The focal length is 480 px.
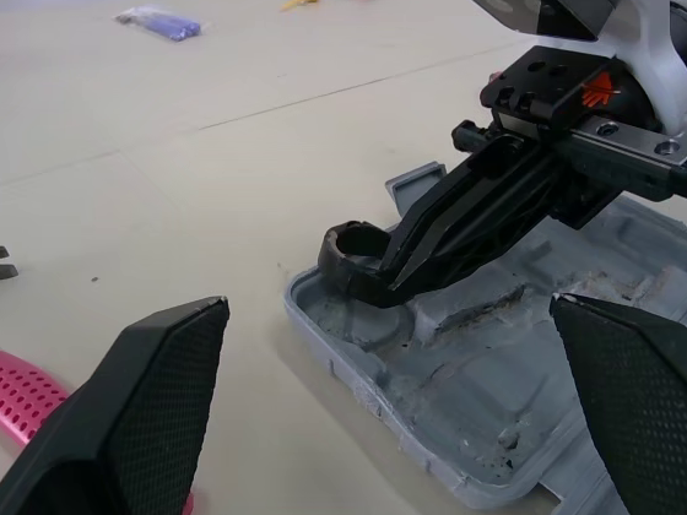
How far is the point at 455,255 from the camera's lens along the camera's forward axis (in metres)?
0.17

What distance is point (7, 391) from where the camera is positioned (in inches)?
6.55

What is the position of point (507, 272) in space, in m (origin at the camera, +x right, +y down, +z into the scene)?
(0.075, 0.007, 0.220)

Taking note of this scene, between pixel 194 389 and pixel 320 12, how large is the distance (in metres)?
0.59

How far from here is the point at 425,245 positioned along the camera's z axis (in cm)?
17.2

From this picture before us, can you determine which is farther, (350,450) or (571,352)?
(350,450)

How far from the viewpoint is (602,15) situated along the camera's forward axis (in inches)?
5.29

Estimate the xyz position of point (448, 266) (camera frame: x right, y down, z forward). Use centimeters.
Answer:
(3.8, 0.3, 17.4)

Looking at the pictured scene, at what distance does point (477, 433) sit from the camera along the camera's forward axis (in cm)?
16.2

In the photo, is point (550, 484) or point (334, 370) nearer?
point (550, 484)

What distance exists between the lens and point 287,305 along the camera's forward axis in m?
0.19

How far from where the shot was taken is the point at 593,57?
0.511ft

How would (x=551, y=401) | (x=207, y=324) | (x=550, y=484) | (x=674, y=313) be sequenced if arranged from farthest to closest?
(x=674, y=313) → (x=551, y=401) → (x=550, y=484) → (x=207, y=324)

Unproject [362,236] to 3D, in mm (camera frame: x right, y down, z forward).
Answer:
(8, -9, 203)

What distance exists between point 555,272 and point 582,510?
0.12m

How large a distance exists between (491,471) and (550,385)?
47 mm

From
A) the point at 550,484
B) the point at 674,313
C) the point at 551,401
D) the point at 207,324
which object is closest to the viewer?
the point at 207,324

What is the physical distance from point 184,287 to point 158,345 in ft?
0.51

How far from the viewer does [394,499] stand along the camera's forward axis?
15.0 cm

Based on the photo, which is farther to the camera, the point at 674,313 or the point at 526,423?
the point at 674,313

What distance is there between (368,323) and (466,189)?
0.07 meters

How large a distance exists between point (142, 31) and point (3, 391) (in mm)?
452

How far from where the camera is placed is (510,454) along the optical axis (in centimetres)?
15.7
